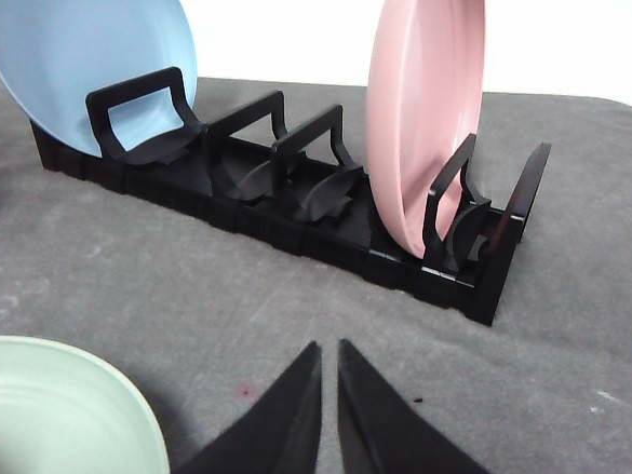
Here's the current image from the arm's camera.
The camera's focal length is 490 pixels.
Q1. Say the depth of the spot at column 222, row 32. A rough figure will do. Answer in a sentence.
A1. Its depth is about 26 in.

Q2. Estimate the camera's range to the blue plate at column 82, row 59. A rough figure will do. Answer in a sentence.
A2. The blue plate at column 82, row 59 sits about 17 in away.

Q3. Could you figure out which of the spot at column 479, row 456 and the spot at column 519, row 296 is farther away? Answer in a sentence.
A3. The spot at column 519, row 296 is deeper.

Q4. Depth-wise, which is further back, the spot at column 397, row 201 or the pink plate at column 420, row 100? Answer in a sentence.
A4. That's the pink plate at column 420, row 100.

Q5. Estimate the distance between the camera and the black rack at column 296, row 210. A rough figure will do. Tell me briefly.
A5. Roughly 14 in from the viewpoint.

Q6. closer one? the spot at column 187, row 339 / the spot at column 257, row 212
Tell me briefly.
A6. Should be the spot at column 187, row 339.

Q7. Estimate the camera's range to the spot at column 472, row 53. A rough figure will do. Tell me briefly.
A7. About 15 in.

